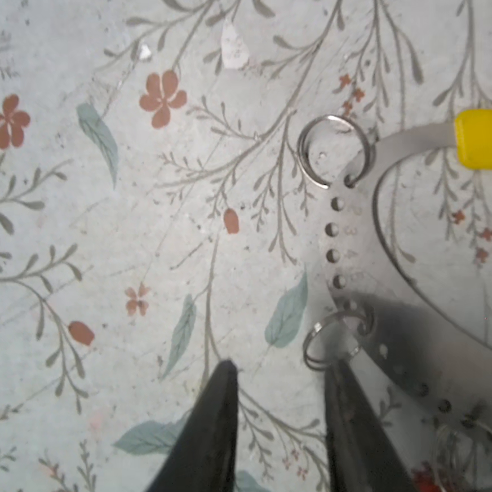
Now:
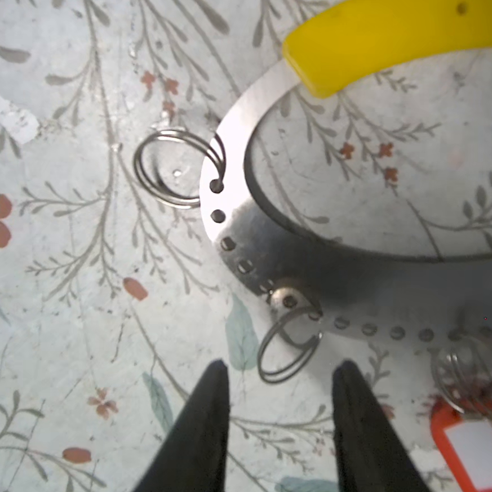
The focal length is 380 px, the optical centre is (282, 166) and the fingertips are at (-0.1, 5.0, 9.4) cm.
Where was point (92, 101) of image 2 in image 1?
[296, 70]
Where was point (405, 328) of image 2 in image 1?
[429, 389]
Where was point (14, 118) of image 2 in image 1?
[233, 48]
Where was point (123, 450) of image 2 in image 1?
[123, 353]
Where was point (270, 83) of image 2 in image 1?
[430, 135]
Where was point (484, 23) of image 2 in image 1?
out of view
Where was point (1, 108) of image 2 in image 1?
[229, 36]
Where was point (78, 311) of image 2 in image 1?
[174, 212]
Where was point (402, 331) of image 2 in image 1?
[425, 390]
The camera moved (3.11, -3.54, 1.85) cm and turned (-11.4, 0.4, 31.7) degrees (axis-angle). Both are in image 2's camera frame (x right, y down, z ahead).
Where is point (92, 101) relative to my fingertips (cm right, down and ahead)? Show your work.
In image 1: (296, 70)
Lens distortion: small
Corrected for the turn = (296, 70) rotated by (11.4, -0.4, -31.7) degrees = (217, -3)
Shift in x = 217 - 92 = 125 px
Pixels from centre = 217 - 282 = -65 px
Depth = (focal length * move right - pixels from centre * move ahead) / shift = (380 * 3.11 - (-65) * 1.85) / 125 = (1181.8 - (-120.25)) / 125 = 1302.05 / 125 = 10.4 cm
Right of the camera = (x - centre x) * depth / focal length = (92 - 282) * 10.4 / 380 = -5.2 cm
Down from the camera = (y - centre y) * depth / focal length = (101 - 166) * 10.4 / 380 = -1.8 cm
From the fingertips = (right, down, depth) - fingertips = (-5.2, -1.8, 10.4) - (-0.1, 5.0, 9.4) = (-5.1, -6.8, 1.0) cm
Would closing now pinch that exact spot? no
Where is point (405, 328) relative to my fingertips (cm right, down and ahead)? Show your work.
In image 1: (429, 389)
Lens distortion: small
Corrected for the turn = (429, 389) rotated by (11.4, -0.4, -31.7) degrees = (486, 201)
Shift in y = 201 - 328 = -127 px
Pixels from centre = 201 - 166 = 35 px
Depth = (focal length * move down - pixels from centre * move ahead) / shift = (380 * (-3.54) - 35 * 1.85) / (-127) = (-1345.2 - 64.75) / (-127) = -1409.95 / (-127) = 11.1 cm
Right of the camera ~ 3.6 cm
Down from the camera ~ 4.5 cm
From the fingertips = (right, down, depth) - fingertips = (3.6, 4.5, 11.1) - (-0.1, 5.0, 9.4) = (3.7, -0.5, 1.7) cm
Would closing now pinch that exact spot? no
